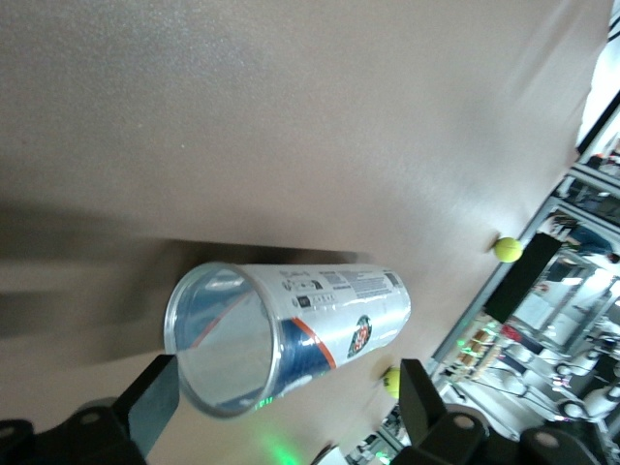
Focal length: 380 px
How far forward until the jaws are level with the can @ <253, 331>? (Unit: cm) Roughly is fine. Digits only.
4
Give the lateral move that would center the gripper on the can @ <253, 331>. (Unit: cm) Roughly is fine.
left: 2
